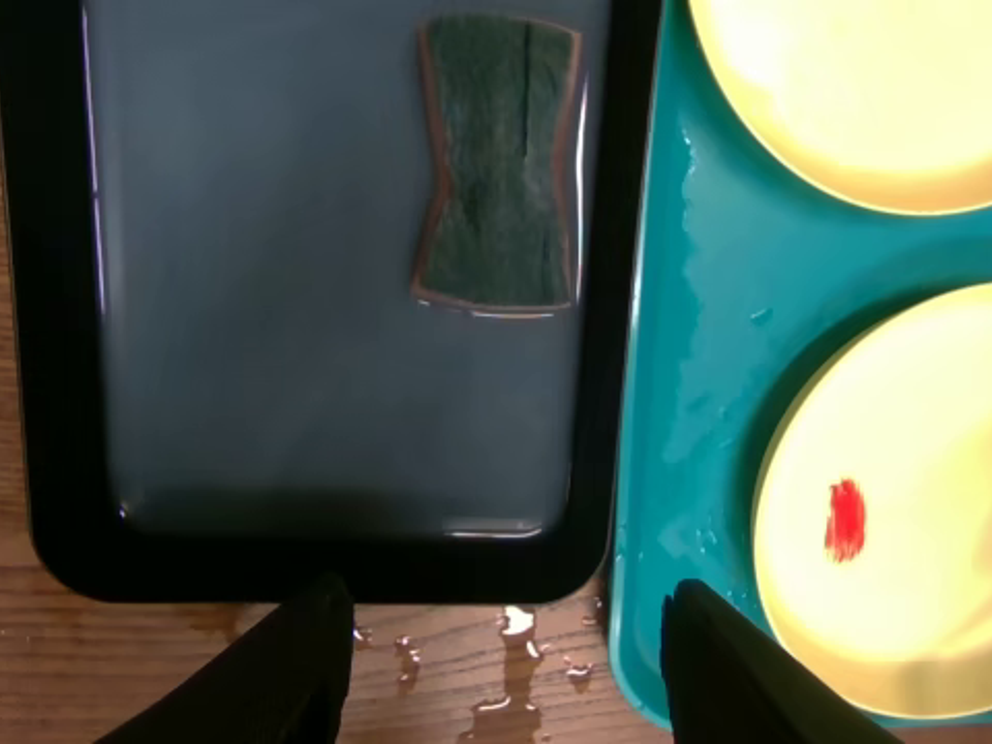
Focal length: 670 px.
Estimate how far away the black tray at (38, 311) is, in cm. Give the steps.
Real size ≈ 19.2 cm
Opposite edges: (15, 301), (631, 301)
Size in pixels = 631 - 15 = 616 px
Distance from the camera = focal length × real size / size in pixels = 670 × 19.2 / 616 = 20.9 cm
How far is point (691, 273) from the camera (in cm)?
25.4
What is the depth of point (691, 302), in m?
0.256
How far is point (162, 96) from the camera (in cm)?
21.9
